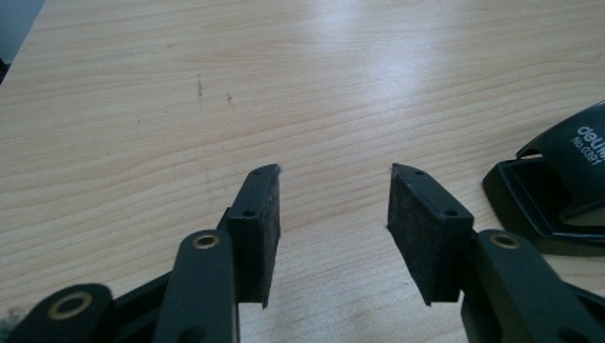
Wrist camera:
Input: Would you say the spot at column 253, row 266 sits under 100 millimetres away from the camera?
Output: yes
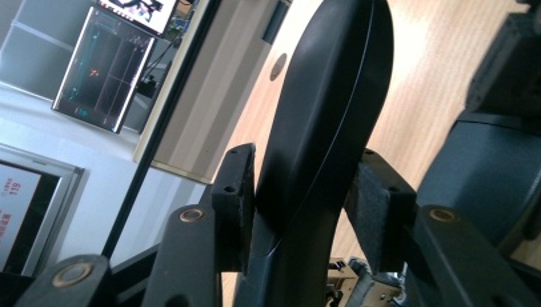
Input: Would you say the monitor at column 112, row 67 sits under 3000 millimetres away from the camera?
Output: yes
